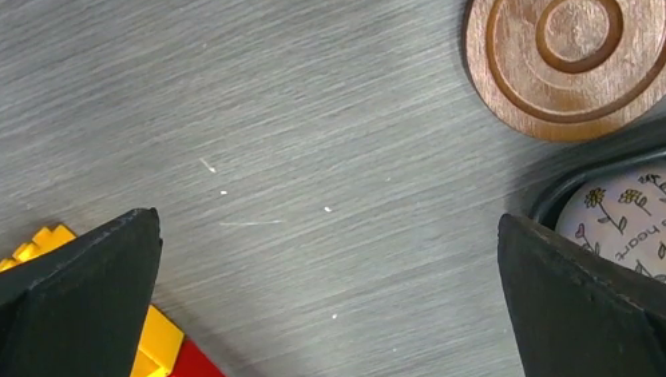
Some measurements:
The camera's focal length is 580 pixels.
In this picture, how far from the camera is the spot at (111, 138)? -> 29.5 centimetres
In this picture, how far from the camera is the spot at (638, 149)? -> 29.9 centimetres
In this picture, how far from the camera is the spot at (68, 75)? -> 27.9 centimetres
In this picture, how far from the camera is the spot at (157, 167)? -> 30.3 centimetres
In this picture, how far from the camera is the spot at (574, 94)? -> 27.7 centimetres
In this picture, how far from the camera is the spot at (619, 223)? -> 26.2 centimetres
